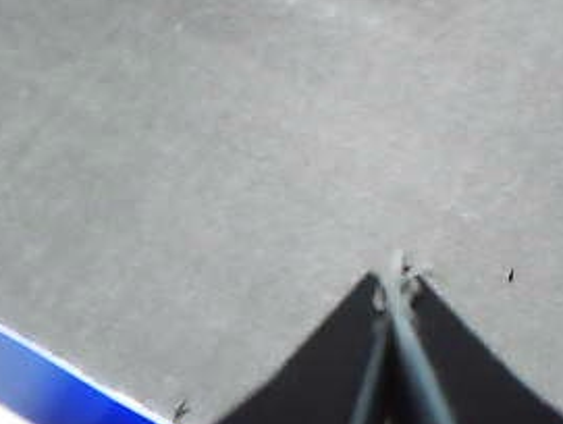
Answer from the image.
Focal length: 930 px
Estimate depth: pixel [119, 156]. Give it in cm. Roughly 49.2 cm
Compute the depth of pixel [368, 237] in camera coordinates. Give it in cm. Roughly 45.3 cm
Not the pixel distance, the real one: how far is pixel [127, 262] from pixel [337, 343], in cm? Roughly 37.3 cm
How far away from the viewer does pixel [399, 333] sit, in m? Roughly 0.112 m
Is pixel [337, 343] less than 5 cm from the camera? No
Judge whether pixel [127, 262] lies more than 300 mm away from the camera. Yes
